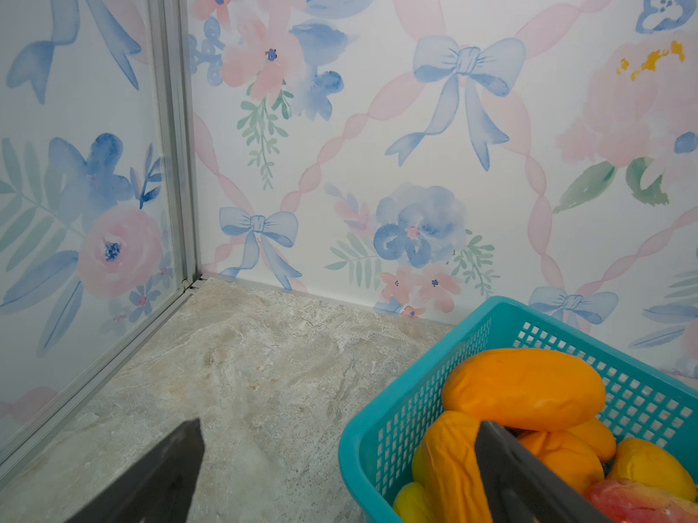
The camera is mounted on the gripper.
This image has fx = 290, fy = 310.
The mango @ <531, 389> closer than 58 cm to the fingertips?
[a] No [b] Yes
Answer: [b] Yes
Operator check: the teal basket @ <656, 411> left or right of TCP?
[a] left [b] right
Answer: [b] right
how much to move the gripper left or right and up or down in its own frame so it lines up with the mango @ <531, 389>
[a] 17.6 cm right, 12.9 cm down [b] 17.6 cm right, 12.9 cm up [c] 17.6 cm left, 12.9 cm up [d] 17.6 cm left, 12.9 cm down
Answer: [a] 17.6 cm right, 12.9 cm down
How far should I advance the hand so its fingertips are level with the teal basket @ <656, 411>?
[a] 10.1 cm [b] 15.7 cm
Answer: [b] 15.7 cm
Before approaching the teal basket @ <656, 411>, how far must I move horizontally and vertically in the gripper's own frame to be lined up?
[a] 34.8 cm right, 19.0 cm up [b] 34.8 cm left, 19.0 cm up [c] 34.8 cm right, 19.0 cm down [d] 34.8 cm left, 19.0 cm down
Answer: [c] 34.8 cm right, 19.0 cm down
